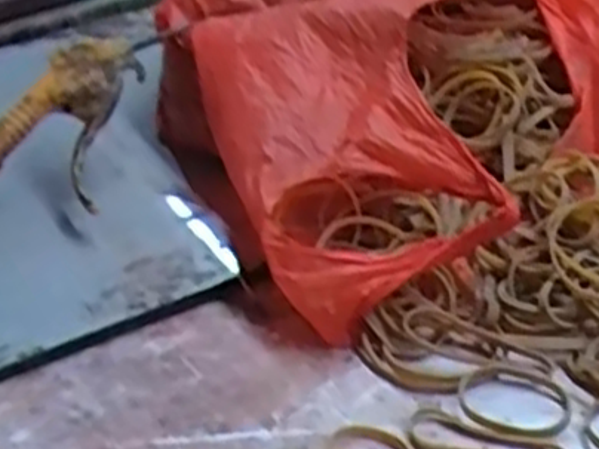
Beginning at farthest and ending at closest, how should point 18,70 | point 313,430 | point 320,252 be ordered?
point 18,70
point 320,252
point 313,430

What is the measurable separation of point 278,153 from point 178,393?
0.467 feet

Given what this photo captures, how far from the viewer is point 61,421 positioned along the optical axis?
49.8cm

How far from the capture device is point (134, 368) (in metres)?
0.54

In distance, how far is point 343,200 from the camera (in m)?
0.57

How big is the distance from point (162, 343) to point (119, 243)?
0.09m

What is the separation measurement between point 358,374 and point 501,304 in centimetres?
8.4

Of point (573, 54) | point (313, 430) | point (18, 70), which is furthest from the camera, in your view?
point (18, 70)

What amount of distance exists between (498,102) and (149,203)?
9.79 inches

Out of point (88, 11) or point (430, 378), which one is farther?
point (88, 11)

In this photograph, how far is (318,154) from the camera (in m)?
0.57

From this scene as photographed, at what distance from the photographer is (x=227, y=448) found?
0.47 meters

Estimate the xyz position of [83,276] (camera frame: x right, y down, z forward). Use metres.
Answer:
(-0.130, 0.031, 0.601)

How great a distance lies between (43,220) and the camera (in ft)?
2.13

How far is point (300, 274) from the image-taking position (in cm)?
51.7

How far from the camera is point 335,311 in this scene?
517mm

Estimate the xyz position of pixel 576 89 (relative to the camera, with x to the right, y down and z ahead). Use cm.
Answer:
(17.1, -8.3, 61.4)

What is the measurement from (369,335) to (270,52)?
19.4 cm

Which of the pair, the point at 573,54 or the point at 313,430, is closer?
the point at 313,430

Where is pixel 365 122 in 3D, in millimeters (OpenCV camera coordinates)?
(37, -57, 559)

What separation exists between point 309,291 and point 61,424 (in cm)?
14.0

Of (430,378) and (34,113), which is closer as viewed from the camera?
(430,378)

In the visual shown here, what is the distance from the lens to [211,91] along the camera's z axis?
62.1 centimetres
